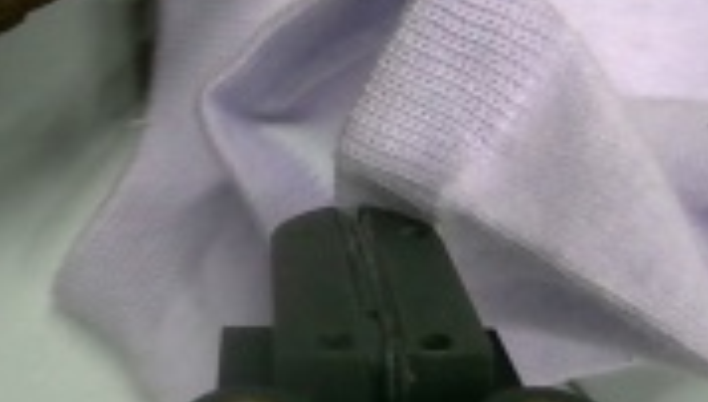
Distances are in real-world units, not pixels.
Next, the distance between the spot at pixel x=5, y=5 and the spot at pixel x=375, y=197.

73 millimeters

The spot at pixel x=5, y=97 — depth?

141 millimeters

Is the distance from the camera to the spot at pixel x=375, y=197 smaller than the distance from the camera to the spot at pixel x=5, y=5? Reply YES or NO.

YES

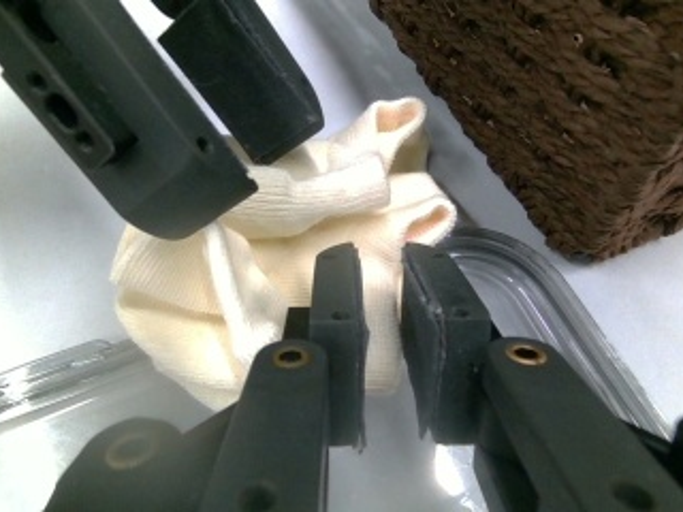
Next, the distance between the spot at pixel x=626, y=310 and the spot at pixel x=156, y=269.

124 millimeters

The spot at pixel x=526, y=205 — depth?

143 millimeters

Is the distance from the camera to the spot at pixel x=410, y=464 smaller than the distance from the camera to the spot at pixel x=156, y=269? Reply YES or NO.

NO

